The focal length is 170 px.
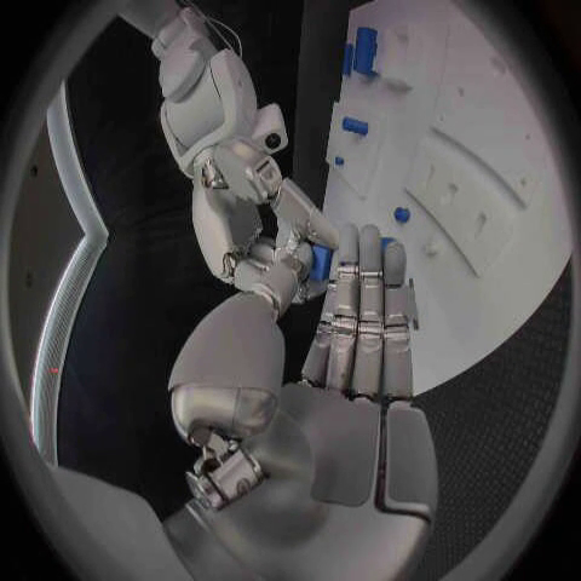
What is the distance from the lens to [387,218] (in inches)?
7.88

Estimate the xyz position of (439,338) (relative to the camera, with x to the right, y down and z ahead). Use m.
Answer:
(0.166, 0.042, 0.140)

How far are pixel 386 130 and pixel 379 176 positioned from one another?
0.178 feet

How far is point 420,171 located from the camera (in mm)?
128

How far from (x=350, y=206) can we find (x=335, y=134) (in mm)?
119

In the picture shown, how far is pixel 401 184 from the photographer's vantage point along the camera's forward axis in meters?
0.16

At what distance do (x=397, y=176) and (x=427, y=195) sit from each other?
0.05m

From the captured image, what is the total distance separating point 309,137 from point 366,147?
0.30 meters

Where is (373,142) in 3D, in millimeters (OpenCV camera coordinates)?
(112, -167, 180)

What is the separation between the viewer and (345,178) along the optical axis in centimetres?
26.5

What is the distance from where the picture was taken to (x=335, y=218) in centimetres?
35.5

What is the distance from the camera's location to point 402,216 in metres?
0.16

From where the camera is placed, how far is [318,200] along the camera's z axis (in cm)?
44.2

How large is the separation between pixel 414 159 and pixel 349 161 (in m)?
0.13

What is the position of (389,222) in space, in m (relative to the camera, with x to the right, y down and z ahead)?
(0.132, -0.077, 0.199)

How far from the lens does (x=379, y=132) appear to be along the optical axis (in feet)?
0.54

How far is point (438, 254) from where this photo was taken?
5.20 inches
